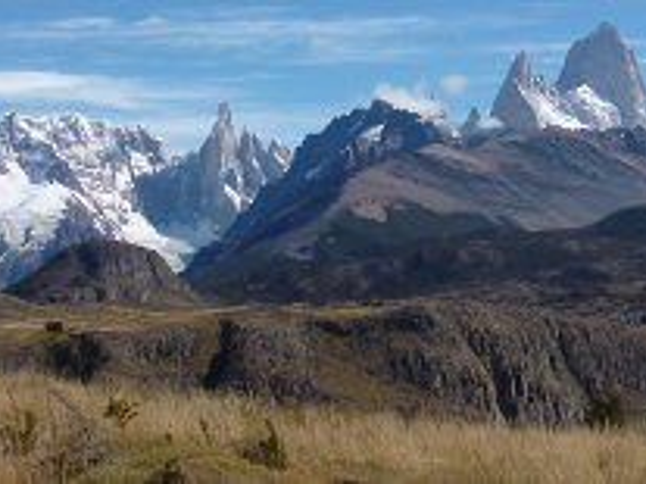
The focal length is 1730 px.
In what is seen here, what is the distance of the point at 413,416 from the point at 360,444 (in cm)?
598

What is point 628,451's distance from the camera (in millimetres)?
19322

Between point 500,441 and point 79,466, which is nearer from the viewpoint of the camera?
point 79,466

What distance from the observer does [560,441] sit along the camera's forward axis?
19.8 m

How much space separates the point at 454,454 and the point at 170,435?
294 centimetres

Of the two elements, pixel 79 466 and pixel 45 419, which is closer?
pixel 79 466

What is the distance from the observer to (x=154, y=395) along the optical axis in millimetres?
24951

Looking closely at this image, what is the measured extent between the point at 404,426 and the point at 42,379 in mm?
8283

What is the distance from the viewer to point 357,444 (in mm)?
18454

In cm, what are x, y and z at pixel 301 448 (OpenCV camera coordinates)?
(-22, 214, 1809)

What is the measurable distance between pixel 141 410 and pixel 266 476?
616cm

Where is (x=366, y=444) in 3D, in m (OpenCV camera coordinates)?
(0.47, 2.17, 18.58)

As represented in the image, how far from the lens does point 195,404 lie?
22547mm

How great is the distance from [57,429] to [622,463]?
5992mm

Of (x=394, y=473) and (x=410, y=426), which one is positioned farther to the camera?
(x=410, y=426)

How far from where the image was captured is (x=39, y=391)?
23.8 m

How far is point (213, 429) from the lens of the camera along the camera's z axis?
63.5 ft

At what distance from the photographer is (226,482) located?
572 inches

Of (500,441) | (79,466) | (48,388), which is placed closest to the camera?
(79,466)

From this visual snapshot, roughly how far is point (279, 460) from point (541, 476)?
248 cm

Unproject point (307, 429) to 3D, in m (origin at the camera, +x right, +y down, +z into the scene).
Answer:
(-0.17, 2.15, 19.99)

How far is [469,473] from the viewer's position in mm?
16335

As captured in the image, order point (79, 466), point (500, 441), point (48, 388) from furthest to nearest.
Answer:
point (48, 388)
point (500, 441)
point (79, 466)
